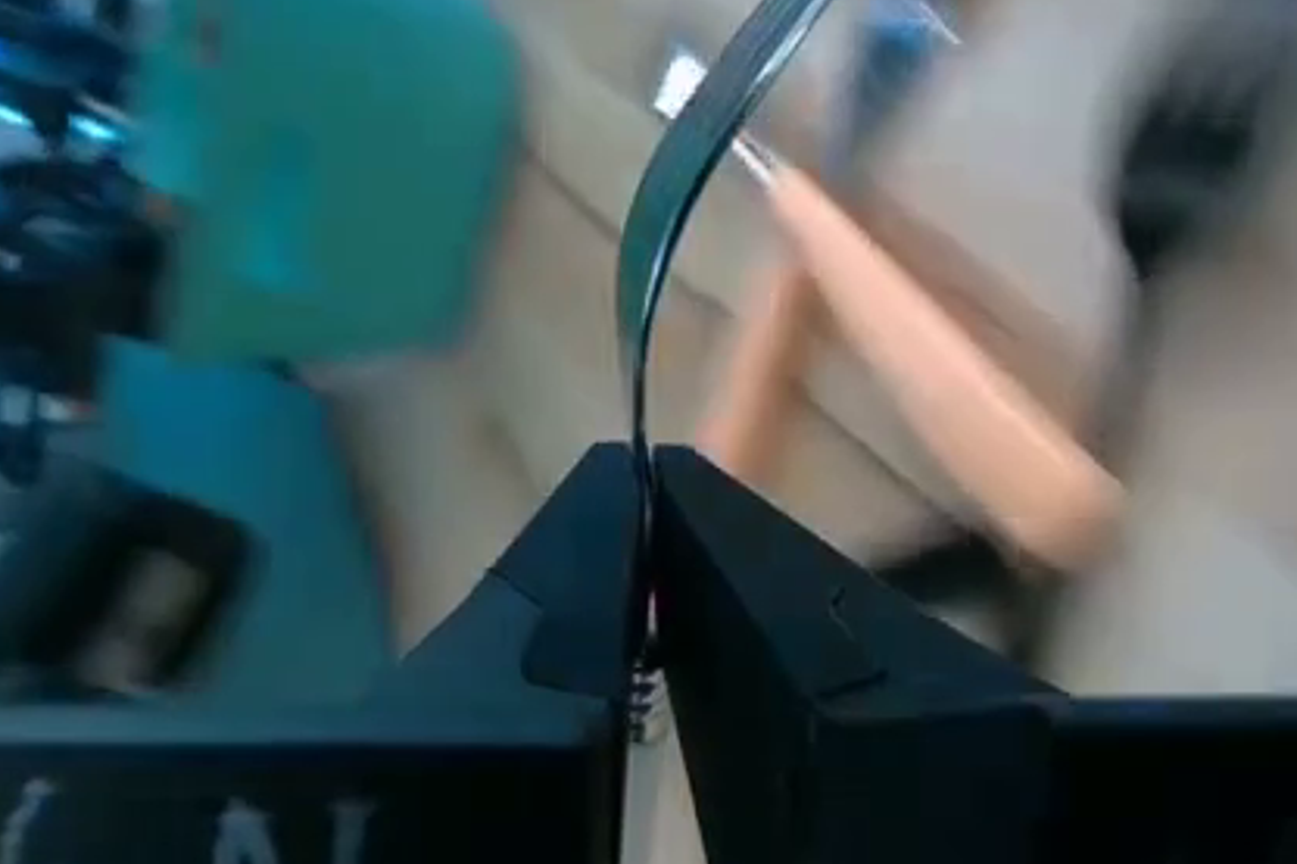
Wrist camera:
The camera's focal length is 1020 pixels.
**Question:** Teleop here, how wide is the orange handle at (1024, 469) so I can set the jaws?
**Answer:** roughly 0.02 m

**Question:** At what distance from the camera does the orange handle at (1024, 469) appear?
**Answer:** roughly 0.17 m

